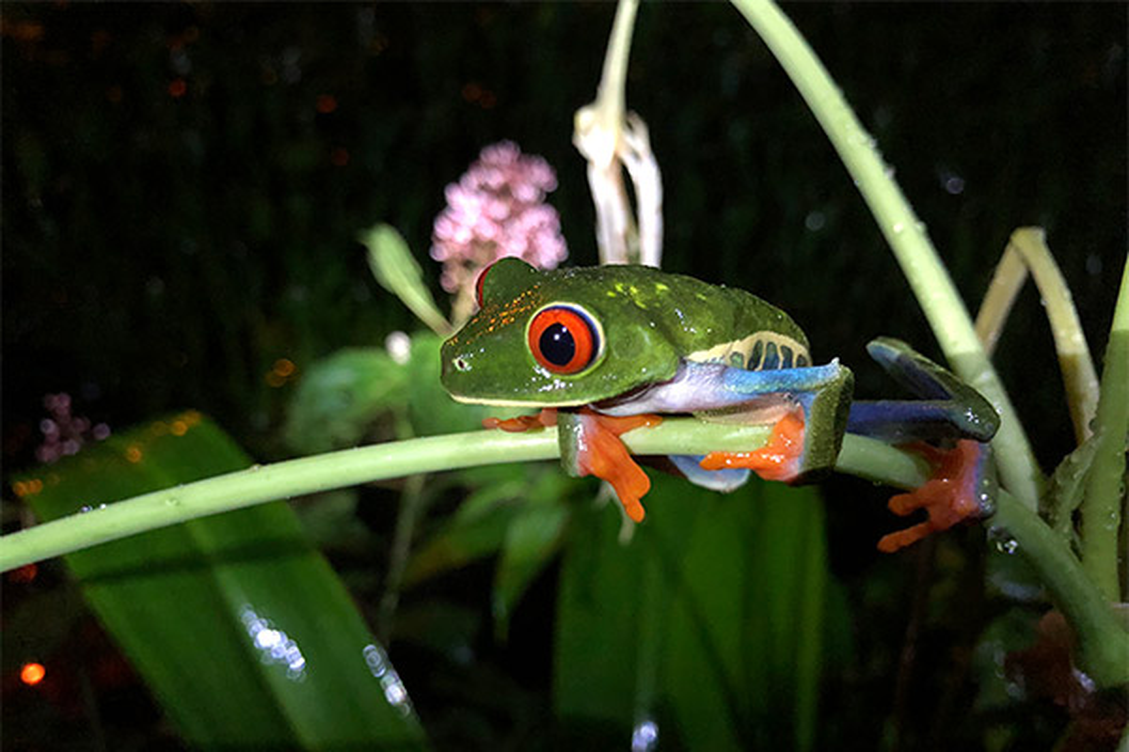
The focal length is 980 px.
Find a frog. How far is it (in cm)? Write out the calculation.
Position in the image: (704, 375)
Opposite edges: (460, 329), (986, 454)
Size in pixels = √((986 - 460)² + (454 - 329)²) = 541 px
Actual size ≈ 7.8 cm
Distance from the camera = focal length · actual size / size in pixels = 980 · 7.8 / 541 = 14.1 cm
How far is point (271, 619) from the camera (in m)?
0.201
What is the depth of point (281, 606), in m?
0.202
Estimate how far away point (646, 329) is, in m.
0.137
